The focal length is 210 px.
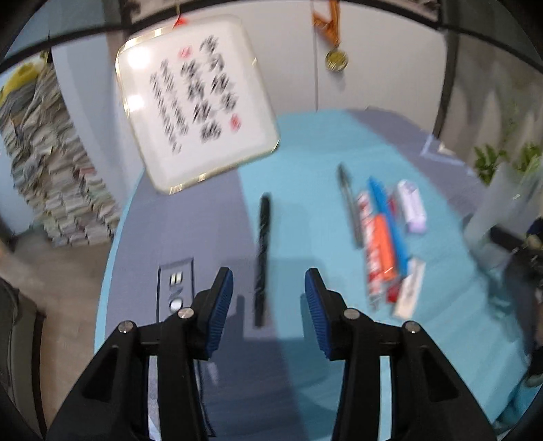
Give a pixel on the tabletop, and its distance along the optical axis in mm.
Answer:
(305, 161), 277 mm

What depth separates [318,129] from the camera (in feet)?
1.126

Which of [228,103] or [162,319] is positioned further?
[228,103]

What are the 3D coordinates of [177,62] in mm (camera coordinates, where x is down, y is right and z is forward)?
(-214, -127, 203)

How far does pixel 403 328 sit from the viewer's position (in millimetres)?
60

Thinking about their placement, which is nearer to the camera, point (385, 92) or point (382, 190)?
point (382, 190)

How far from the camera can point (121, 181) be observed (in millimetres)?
581

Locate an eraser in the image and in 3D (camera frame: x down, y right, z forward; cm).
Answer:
(412, 206), at (-1.5, 15.1, 18.9)

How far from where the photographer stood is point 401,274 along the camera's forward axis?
0.473 feet

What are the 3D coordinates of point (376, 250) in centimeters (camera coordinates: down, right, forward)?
(2.6, 9.1, 16.4)

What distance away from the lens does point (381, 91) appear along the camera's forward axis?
0.525m

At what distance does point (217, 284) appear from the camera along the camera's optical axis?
0.331 ft

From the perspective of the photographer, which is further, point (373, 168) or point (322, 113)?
point (322, 113)

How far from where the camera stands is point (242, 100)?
0.256 m

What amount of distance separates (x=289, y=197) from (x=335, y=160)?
0.322ft

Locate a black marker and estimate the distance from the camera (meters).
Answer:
(263,257), 0.184 meters

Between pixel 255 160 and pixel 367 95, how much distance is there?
1.715 ft

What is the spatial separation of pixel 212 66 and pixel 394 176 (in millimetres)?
290

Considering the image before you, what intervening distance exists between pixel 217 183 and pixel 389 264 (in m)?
0.217

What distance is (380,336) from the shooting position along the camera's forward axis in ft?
0.200
